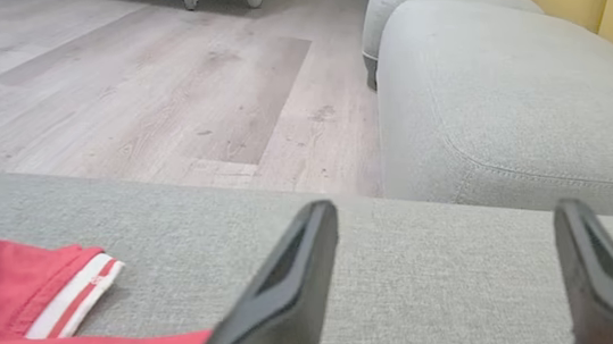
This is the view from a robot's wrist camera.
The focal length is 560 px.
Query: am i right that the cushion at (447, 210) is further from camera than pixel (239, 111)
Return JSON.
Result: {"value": false}
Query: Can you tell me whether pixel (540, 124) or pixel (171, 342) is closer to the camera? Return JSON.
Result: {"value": "pixel (171, 342)"}
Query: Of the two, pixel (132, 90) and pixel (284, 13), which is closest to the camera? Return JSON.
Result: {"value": "pixel (132, 90)"}
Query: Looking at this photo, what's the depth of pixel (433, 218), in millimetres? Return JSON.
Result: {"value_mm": 380}
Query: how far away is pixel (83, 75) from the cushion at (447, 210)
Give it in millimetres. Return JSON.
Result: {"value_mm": 1501}
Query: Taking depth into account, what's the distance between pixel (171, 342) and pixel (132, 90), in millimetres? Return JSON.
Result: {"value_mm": 1463}
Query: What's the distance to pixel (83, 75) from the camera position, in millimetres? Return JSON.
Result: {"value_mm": 1695}
